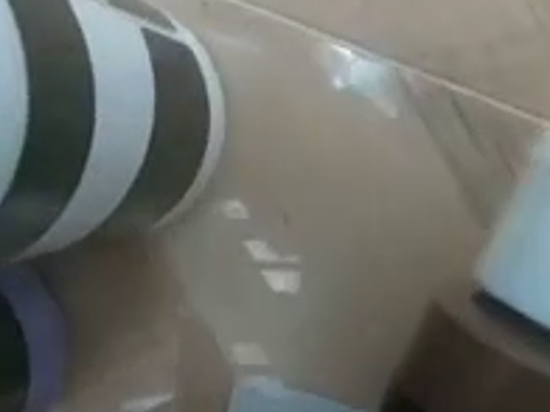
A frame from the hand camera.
> Depth reading at the surface at x=307, y=281? Reply in plain English.
The distance from the camera to the surface at x=307, y=281 is 13 centimeters.
> Measured from the camera, is the surface at x=500, y=141 farther than the surface at x=540, y=284? Yes or no?
Yes.
> Is the surface at x=517, y=278 further away from the camera than the surface at x=332, y=242? Yes or no?
No.
